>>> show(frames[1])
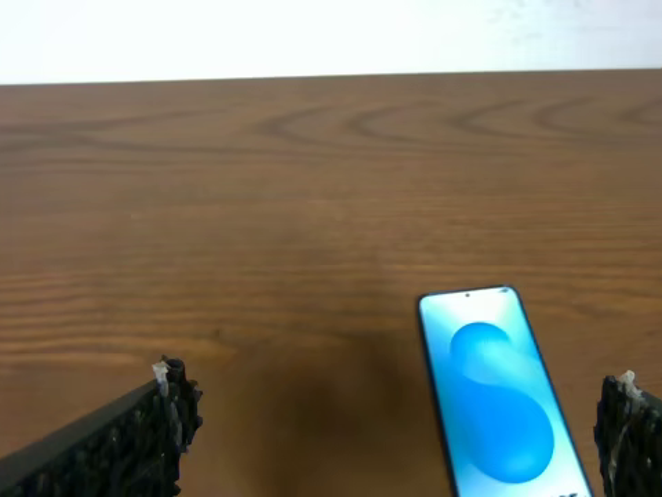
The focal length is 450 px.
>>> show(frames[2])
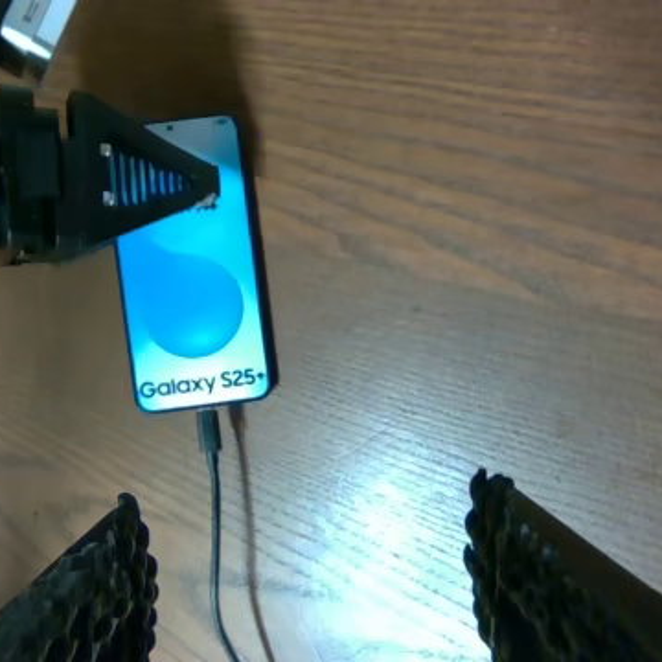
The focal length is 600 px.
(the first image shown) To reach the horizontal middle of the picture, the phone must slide left.
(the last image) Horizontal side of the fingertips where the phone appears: left
